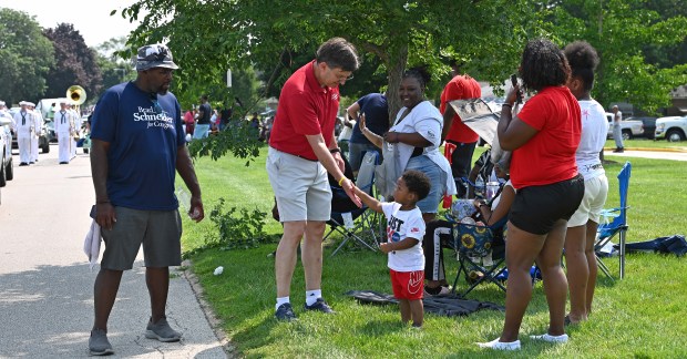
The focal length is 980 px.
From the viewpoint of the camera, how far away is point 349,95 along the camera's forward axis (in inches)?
1882

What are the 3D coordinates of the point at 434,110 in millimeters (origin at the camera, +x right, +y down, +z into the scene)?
(782, -592, 8422)

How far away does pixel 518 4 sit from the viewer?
416 inches

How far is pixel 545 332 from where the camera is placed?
6527 millimetres

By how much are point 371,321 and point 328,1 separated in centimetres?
424

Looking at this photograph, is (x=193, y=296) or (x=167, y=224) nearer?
(x=167, y=224)

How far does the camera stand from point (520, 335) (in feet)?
21.1

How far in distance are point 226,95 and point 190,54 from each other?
2.25 feet

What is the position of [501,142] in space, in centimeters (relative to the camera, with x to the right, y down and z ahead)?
(94, -22, 587)

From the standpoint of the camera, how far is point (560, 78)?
5.93 metres

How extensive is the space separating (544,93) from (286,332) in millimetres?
2323

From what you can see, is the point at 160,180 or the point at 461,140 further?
the point at 461,140

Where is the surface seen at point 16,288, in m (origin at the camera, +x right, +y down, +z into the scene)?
(-3.01, 1.00, 9.04)

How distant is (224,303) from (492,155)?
2.82 meters

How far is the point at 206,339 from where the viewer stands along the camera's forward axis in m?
6.83

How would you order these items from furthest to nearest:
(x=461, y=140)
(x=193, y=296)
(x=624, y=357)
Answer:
1. (x=461, y=140)
2. (x=193, y=296)
3. (x=624, y=357)

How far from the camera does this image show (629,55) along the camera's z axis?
29.1 m

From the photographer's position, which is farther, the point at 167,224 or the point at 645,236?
the point at 645,236

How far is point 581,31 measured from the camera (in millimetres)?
28844

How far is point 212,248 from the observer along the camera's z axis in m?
11.1

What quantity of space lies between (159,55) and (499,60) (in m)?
5.87

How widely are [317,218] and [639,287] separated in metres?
2.76

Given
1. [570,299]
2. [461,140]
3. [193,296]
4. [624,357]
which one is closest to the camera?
[624,357]
